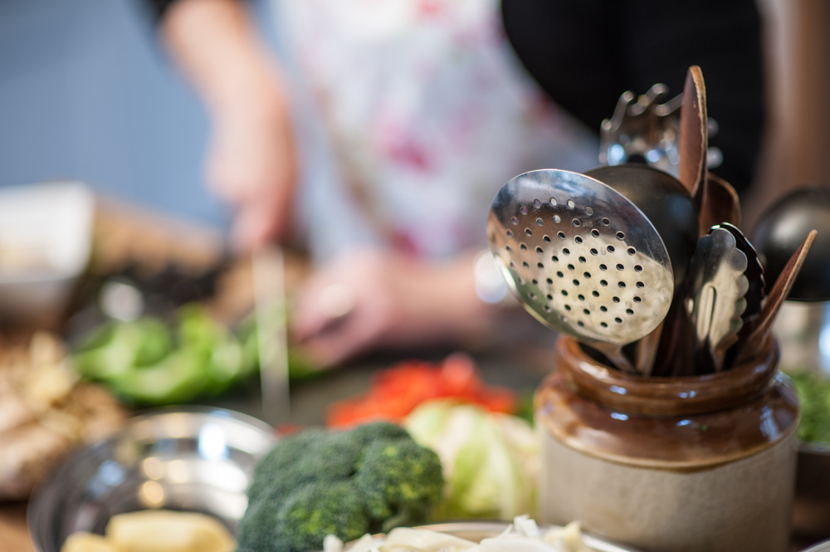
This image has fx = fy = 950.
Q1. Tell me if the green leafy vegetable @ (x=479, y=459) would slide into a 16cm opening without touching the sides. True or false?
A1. true

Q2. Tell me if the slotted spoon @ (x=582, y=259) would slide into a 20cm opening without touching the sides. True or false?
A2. true

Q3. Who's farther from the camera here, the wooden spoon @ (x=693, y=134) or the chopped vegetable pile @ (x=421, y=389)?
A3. the chopped vegetable pile

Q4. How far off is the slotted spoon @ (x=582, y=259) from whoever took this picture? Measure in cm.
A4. about 50.4cm

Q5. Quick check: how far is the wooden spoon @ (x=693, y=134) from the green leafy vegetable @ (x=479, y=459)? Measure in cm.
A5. about 31.9cm

